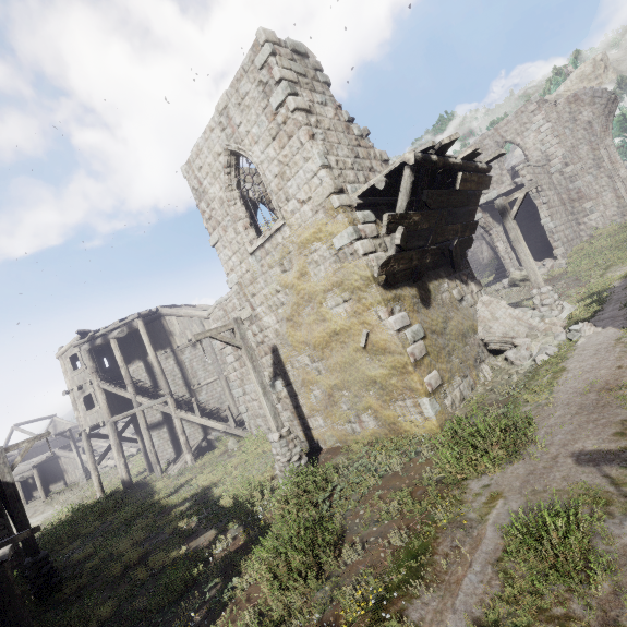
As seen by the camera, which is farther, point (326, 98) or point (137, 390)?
point (137, 390)

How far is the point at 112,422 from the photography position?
22.6 m

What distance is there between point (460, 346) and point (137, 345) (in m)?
21.9

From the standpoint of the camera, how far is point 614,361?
7.36 m

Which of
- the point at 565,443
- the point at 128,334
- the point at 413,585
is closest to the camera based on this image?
the point at 413,585

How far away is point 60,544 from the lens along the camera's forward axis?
16.2 metres

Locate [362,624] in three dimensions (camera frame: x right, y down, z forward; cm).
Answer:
(62, 390, 438)

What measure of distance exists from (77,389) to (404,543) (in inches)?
954

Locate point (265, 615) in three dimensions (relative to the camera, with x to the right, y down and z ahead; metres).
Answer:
(-0.76, 4.79, 5.56)

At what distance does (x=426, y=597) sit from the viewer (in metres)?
4.21

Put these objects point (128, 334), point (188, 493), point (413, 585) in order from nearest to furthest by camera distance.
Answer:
point (413, 585) → point (188, 493) → point (128, 334)

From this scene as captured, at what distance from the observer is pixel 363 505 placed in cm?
708

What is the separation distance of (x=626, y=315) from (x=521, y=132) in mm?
22062

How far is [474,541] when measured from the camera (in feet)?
15.2

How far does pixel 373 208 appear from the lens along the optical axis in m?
9.76

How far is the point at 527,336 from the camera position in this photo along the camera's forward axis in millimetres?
10721

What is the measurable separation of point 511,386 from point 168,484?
17660 millimetres

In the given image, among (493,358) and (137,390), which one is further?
(137,390)

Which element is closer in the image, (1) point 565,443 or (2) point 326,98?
(1) point 565,443

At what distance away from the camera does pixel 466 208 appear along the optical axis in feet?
36.0

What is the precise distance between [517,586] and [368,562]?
2.41 m

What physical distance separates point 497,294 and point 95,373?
26589mm

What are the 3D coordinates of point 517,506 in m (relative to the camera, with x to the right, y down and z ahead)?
(2.88, 2.72, 4.87)
